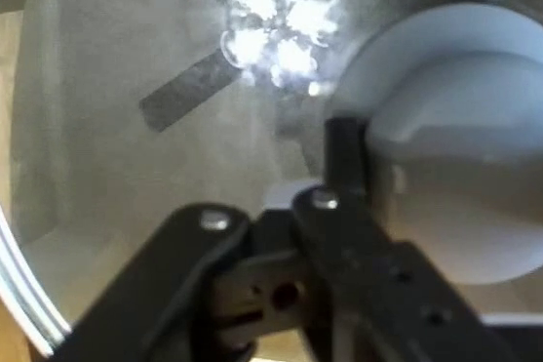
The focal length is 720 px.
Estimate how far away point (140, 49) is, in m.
0.214
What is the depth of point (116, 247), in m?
0.219
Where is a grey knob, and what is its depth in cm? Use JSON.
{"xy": [479, 220], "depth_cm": 15.3}
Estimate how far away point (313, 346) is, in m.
0.121
